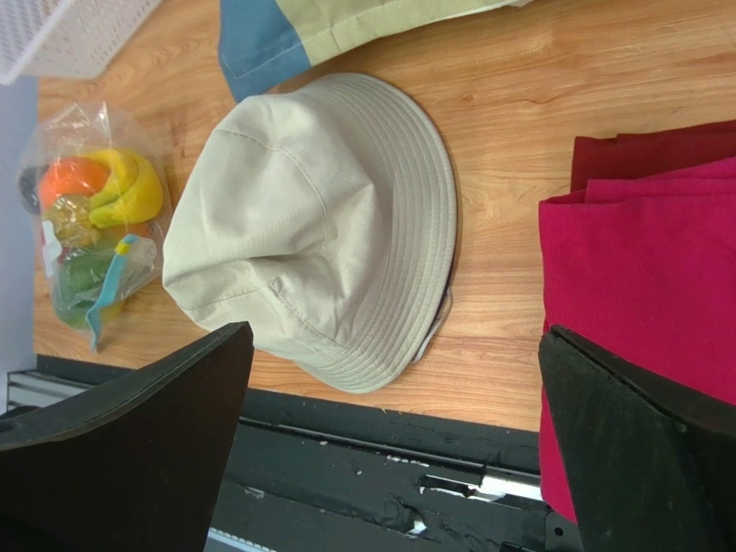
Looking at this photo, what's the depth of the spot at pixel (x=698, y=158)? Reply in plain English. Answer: It's 11.5 in away.
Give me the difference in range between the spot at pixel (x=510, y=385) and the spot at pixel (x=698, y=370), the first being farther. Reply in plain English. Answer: It's 3.7 in farther away.
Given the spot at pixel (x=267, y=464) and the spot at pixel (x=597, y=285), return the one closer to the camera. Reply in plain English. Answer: The spot at pixel (x=597, y=285) is closer to the camera.
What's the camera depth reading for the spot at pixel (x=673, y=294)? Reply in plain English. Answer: 11.2 in, roughly.
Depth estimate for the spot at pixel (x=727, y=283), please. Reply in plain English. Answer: Around 10.7 in.
